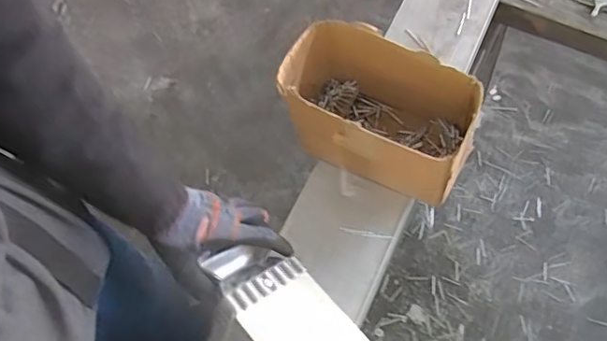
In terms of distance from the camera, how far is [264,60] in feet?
5.643

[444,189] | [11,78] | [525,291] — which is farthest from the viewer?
[525,291]

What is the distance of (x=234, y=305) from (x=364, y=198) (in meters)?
0.264

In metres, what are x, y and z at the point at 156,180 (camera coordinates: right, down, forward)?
(-0.143, 0.010, 0.579)

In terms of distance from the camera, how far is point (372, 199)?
2.588ft

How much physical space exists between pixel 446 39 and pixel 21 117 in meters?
0.652

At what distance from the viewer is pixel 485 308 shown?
130.3cm

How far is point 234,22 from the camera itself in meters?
1.764

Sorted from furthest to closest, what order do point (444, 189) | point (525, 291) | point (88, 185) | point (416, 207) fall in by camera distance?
point (416, 207)
point (525, 291)
point (444, 189)
point (88, 185)

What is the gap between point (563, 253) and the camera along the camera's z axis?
1.330 m

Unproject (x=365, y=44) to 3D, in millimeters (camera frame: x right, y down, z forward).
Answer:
(84, -170, 743)

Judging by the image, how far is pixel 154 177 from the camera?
57.5 centimetres

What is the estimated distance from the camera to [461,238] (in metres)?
1.388

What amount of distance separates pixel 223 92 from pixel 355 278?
3.331 ft

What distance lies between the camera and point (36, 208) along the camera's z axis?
0.546m

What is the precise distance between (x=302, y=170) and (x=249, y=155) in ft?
0.503

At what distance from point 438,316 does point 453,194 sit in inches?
12.48

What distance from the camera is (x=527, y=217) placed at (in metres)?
1.379

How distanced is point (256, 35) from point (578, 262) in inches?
43.99

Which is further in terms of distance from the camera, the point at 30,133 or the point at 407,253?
the point at 407,253

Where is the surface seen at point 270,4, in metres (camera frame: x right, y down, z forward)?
(-0.099, -0.522, 1.758)

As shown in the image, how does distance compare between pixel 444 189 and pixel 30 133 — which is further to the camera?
pixel 444 189

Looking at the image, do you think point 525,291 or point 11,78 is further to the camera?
point 525,291
